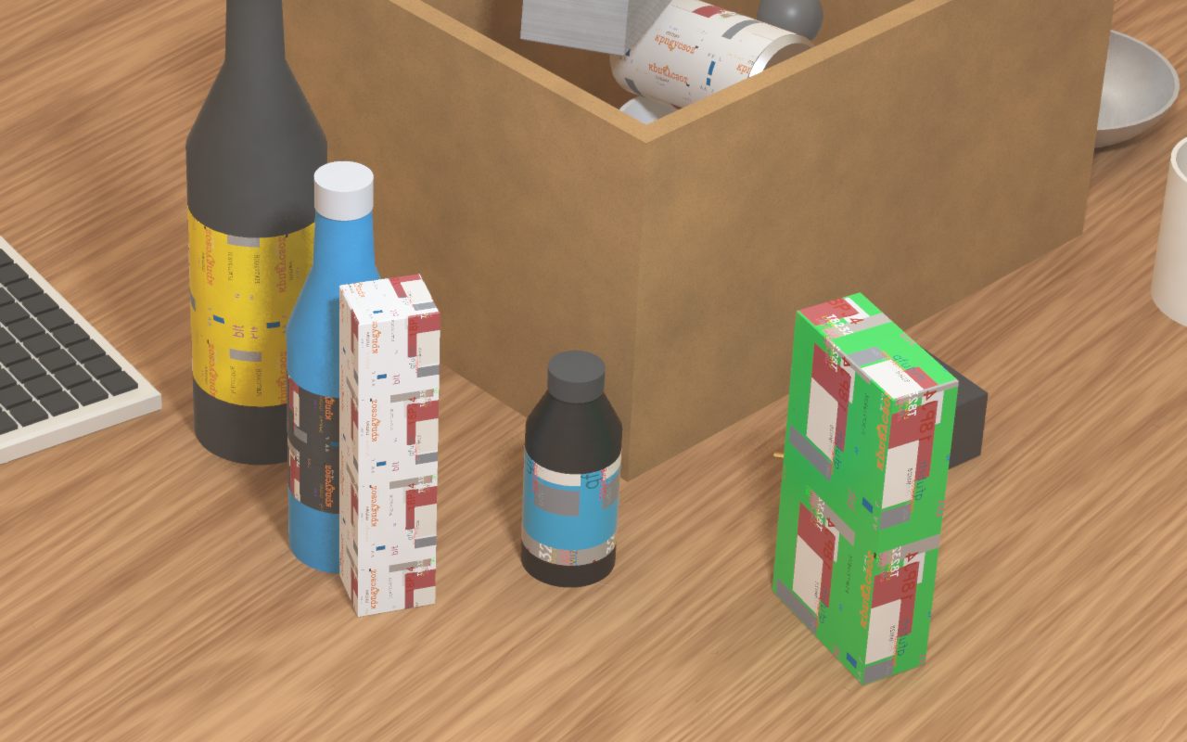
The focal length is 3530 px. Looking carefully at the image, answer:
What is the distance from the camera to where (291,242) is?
189.9 cm

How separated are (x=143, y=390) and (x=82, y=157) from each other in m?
0.285

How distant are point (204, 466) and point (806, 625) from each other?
354 millimetres

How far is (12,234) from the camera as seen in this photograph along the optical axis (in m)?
2.162

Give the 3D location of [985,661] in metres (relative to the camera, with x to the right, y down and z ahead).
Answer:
(0.206, 0.153, 1.855)

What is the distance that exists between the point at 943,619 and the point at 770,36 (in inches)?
14.95

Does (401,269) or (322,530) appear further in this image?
(401,269)

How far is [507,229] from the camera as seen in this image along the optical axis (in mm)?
1968

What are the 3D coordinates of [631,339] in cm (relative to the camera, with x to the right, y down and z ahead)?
(2.1, -1.7, 192.3)

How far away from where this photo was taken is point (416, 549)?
1.852 metres

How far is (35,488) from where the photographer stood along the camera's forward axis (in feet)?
6.393

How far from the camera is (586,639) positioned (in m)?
1.858

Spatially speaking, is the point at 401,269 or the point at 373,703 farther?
the point at 401,269

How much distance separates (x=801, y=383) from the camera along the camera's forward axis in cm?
181.0

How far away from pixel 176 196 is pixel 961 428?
1.758 feet

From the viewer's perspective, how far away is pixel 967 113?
2.057 metres

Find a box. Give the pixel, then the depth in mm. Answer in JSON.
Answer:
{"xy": [389, 443], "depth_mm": 1808}

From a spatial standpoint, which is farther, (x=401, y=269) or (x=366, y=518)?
(x=401, y=269)

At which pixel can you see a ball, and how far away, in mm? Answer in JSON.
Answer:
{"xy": [793, 16], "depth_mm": 2097}
